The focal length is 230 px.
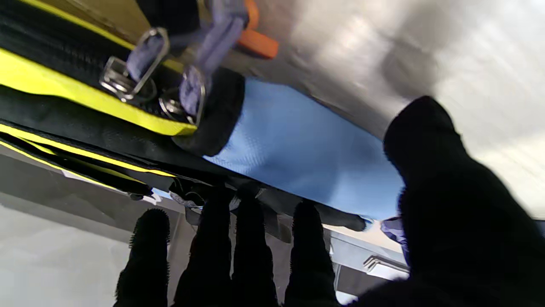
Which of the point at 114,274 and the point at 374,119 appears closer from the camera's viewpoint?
the point at 374,119

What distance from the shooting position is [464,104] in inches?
3.71

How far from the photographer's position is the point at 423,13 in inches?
2.59

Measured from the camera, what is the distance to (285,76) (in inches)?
4.21

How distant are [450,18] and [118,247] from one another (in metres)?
0.56

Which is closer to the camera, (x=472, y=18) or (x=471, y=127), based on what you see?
(x=472, y=18)

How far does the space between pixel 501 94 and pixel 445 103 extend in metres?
0.02

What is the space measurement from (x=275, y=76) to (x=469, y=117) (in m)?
0.09

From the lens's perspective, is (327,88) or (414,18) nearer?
(414,18)

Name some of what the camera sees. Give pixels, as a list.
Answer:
- blue side panel (289, 149)

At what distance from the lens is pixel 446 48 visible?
0.242 feet

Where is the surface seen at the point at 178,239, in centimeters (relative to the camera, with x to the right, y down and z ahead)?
(-18.5, 18.3, 49.5)

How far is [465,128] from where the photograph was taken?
4.28 inches

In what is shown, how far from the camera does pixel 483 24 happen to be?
64 millimetres

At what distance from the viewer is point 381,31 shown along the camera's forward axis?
0.244ft

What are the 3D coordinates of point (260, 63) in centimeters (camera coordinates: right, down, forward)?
(-0.2, -4.0, 10.3)

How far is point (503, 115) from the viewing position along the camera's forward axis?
94 mm
